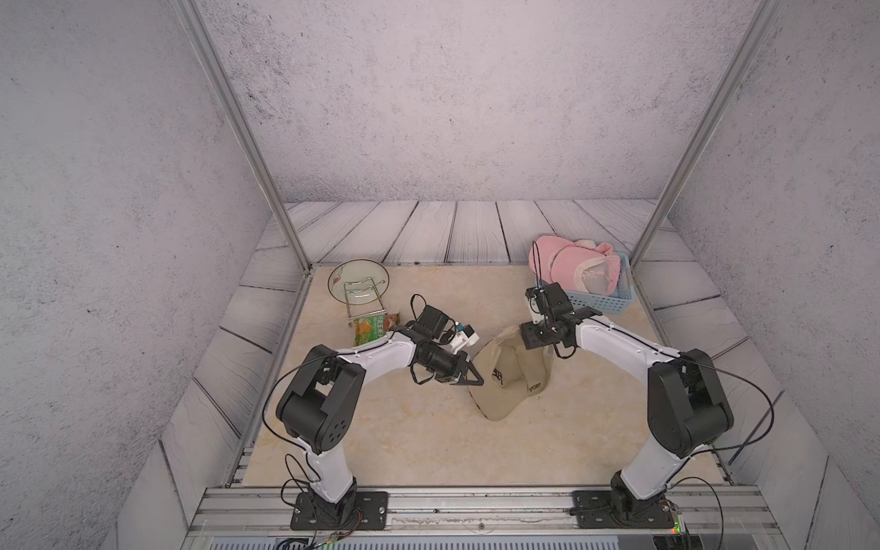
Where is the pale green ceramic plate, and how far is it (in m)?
(358, 281), 1.011 m
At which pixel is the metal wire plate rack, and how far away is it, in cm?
(350, 316), 105.9 cm
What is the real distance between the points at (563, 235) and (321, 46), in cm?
86.3
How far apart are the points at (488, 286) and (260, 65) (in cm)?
85.1
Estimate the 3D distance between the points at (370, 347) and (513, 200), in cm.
69.7
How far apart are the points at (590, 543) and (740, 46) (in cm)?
111.9
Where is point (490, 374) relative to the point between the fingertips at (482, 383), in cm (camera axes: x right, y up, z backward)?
2.3, 1.4, -3.0
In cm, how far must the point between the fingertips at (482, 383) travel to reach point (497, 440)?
15.0
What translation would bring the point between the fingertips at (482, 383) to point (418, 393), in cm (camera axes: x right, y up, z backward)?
-16.2, -5.1, -9.2
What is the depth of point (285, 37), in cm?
76.1
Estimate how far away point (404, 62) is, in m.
0.801
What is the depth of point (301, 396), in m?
0.496
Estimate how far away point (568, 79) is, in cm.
82.5
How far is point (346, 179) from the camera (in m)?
1.026
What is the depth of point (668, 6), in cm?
72.4
